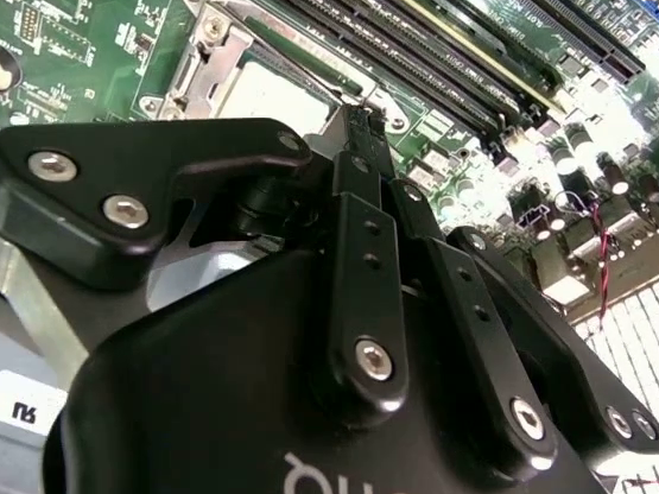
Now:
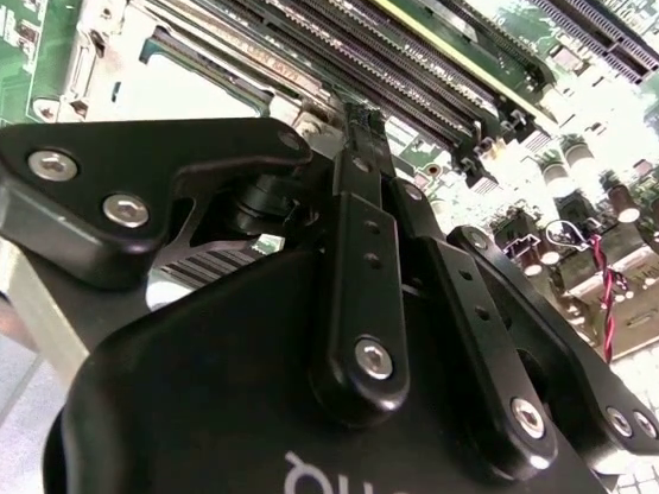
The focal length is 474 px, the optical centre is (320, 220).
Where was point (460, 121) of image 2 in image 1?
[487, 114]
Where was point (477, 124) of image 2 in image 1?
[501, 116]
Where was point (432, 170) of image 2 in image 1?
[463, 153]
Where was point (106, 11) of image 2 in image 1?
[214, 27]
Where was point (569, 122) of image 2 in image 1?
[573, 114]
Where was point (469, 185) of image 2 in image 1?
[495, 164]
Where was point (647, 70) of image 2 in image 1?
[632, 74]
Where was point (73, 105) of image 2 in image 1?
[175, 100]
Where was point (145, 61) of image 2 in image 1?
[241, 67]
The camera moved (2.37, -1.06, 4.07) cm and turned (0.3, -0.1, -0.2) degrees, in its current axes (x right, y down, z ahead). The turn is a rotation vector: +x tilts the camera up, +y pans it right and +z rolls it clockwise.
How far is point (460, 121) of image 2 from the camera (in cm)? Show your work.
Match in image 1: (487, 114)
Lens distortion: small
Corrected for the turn = (487, 114) rotated by (-0.3, 0.1, 0.2) degrees = (488, 117)
Disparity in x = 488 - 460 = 28 px
Pixels from centre = 488 - 320 = 168 px
Depth = (focal length × move right - pixels from centre × move ahead) / disparity = (474 × 2.37 - 168 × 4.07) / 28 = (1123.38 - 683.76) / 28 = 439.62 / 28 = 15.7 cm
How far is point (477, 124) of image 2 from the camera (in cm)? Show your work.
Match in image 1: (501, 116)
Lens distortion: small
Corrected for the turn = (501, 116) rotated by (-0.3, 0.1, 0.2) degrees = (502, 119)
Disparity in x = 502 - 477 = 25 px
Pixels from centre = 502 - 320 = 182 px
Depth = (focal length × move right - pixels from centre × move ahead) / disparity = (474 × 2.37 - 182 × 4.07) / 25 = (1123.38 - 740.74) / 25 = 382.64 / 25 = 15.3 cm
